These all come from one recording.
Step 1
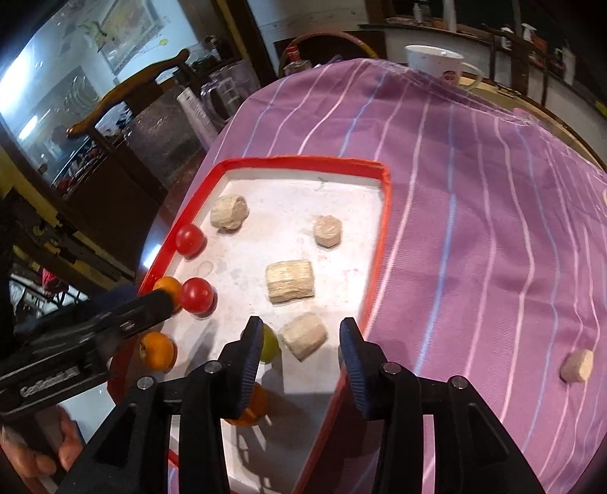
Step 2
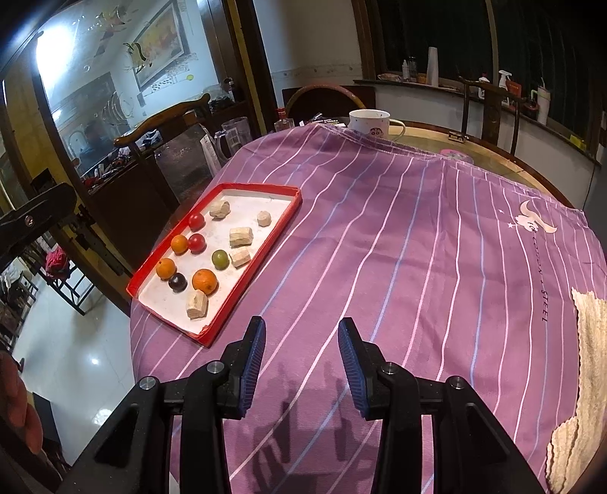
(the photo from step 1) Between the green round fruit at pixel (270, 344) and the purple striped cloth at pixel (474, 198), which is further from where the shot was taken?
The purple striped cloth.

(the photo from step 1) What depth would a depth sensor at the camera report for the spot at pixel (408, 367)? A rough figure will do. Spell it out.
Thirteen centimetres.

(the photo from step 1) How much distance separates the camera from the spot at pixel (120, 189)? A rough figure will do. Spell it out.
Seventy-five centimetres.

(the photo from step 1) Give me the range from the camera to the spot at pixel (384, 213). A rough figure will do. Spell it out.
Sixteen centimetres.

